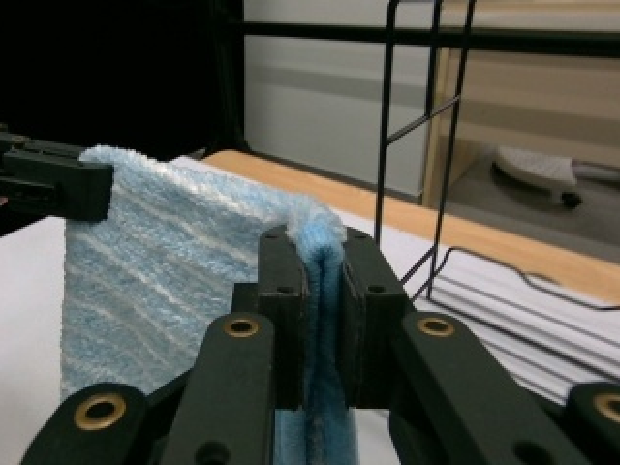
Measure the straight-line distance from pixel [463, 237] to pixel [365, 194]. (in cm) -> 16 centimetres
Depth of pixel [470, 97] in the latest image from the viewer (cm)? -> 145 centimetres or so.
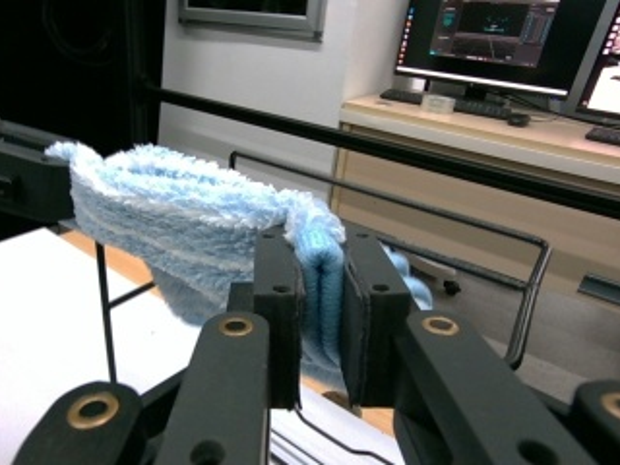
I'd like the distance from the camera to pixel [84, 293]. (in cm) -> 54 centimetres or so.
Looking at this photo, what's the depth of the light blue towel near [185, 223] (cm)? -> About 12 centimetres.
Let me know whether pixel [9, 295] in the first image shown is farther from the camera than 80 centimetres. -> no
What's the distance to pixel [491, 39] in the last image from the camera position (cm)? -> 154 centimetres or so.
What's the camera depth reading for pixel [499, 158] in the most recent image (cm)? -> I'd estimate 123 centimetres.
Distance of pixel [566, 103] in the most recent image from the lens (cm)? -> Around 148 centimetres.
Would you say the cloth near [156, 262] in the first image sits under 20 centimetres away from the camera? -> yes
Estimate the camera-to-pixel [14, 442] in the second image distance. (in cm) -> Maybe 34 centimetres.
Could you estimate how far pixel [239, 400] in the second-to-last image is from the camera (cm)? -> Somewhere near 5 centimetres.
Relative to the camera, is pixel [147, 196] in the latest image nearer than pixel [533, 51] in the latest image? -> yes
